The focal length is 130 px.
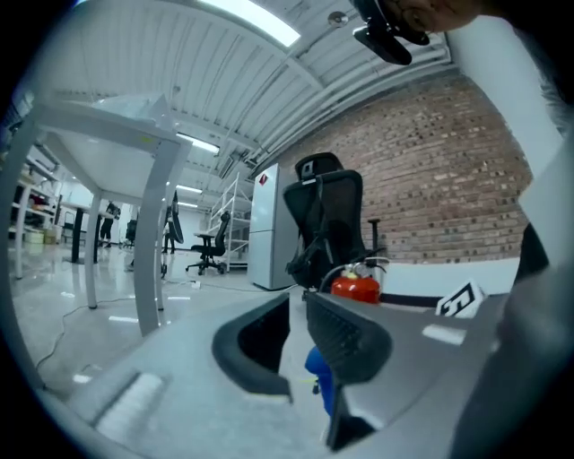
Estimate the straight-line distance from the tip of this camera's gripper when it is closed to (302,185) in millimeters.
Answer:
698

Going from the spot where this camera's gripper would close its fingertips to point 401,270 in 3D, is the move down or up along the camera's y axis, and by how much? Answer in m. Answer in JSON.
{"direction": "down", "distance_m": 0.287}

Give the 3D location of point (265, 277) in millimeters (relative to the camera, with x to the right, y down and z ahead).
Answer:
(-303, 511, 1372)

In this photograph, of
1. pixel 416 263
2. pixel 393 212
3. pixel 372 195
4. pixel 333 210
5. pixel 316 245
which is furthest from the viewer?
pixel 372 195

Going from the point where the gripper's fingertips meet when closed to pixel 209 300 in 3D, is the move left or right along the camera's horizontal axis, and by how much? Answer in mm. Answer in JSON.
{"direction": "left", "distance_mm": 689}

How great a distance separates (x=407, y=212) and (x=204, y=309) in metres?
1.741

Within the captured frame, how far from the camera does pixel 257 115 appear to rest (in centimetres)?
198.5

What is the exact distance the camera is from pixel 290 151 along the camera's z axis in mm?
2329

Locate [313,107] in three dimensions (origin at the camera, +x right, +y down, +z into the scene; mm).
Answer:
(282, -1755, 1546)

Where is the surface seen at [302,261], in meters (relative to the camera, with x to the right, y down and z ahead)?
(0.046, 0.164, 0.679)

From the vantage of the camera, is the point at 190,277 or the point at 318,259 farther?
the point at 190,277

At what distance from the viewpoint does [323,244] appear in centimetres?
62.6

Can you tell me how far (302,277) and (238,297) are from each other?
2.540 ft

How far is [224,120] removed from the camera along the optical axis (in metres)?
2.017

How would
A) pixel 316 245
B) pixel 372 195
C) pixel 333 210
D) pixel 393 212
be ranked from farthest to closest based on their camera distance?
1. pixel 372 195
2. pixel 393 212
3. pixel 333 210
4. pixel 316 245

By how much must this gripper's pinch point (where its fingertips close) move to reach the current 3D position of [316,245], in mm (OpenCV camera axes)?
(97, 21, 513)

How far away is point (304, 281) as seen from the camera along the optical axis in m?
0.685

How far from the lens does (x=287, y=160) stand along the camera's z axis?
2349 mm

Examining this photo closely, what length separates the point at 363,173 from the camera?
50.58 inches

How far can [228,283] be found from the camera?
57.68 inches

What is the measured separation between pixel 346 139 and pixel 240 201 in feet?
6.838

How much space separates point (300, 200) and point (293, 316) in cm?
78.3

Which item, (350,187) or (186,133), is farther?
(186,133)

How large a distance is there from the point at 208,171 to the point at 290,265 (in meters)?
4.089

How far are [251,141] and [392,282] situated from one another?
3.356 m

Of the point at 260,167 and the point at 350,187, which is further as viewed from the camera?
the point at 260,167

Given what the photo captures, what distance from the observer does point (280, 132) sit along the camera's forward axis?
2.019 m
